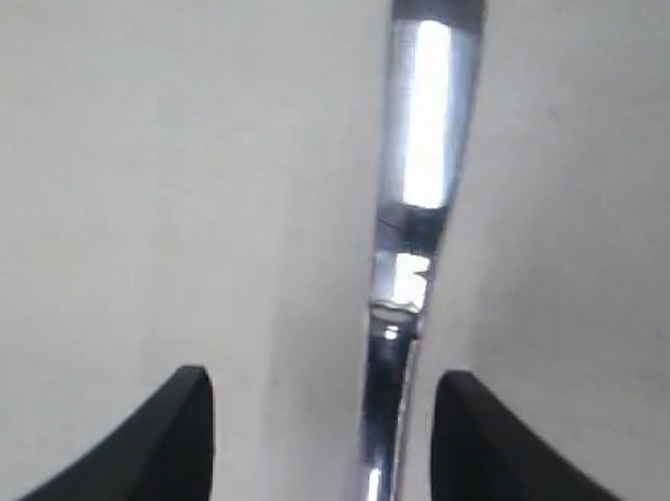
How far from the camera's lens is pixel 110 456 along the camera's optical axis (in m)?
0.086

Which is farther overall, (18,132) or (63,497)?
(18,132)

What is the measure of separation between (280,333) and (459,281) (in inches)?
1.57

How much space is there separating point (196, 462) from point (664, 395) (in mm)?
88

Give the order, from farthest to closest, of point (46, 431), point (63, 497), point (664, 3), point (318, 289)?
1. point (46, 431)
2. point (318, 289)
3. point (664, 3)
4. point (63, 497)

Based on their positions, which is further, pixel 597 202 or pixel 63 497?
pixel 597 202

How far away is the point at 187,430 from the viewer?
98 mm

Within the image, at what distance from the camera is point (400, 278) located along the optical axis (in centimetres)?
15.2

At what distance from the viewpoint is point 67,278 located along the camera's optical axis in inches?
6.87

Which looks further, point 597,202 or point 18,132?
point 18,132

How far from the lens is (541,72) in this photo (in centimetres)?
14.1

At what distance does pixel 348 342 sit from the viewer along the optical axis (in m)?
0.157

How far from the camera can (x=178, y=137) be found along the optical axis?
0.534 ft

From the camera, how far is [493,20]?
5.57 inches

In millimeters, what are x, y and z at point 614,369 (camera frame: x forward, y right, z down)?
(144, 52, 22)

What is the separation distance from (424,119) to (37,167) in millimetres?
92

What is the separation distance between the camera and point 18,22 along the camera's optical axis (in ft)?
0.561

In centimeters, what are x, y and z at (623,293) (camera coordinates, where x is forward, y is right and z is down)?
(14.2, 5.3, 0.8)

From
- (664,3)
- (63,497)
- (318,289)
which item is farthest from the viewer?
(318,289)

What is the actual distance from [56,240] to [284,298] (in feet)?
0.190

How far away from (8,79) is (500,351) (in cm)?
12.7

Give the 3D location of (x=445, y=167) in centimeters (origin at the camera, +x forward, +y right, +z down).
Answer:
(14.7, 2.2, -1.6)
